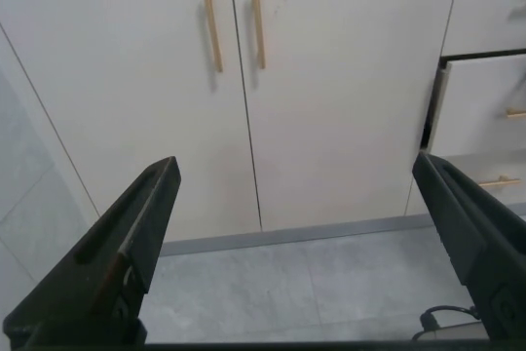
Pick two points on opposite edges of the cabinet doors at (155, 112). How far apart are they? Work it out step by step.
Physical size ≈ 39.5 cm
Edge pixels: (52, 125), (243, 101)
Size in pixels = √((243 - 52)² + (125 - 101)²) = 193 px
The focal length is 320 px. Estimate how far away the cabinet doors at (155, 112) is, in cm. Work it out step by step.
Distance = focal length × physical size / size in pixels = 320 × 39.5 / 193 = 65.5 cm
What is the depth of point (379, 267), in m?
0.933
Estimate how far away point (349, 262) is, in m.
0.948
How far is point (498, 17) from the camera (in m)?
0.634
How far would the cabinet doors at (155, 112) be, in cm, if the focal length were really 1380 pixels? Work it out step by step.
Distance = focal length × physical size / size in pixels = 1380 × 39.5 / 193 = 282.4 cm
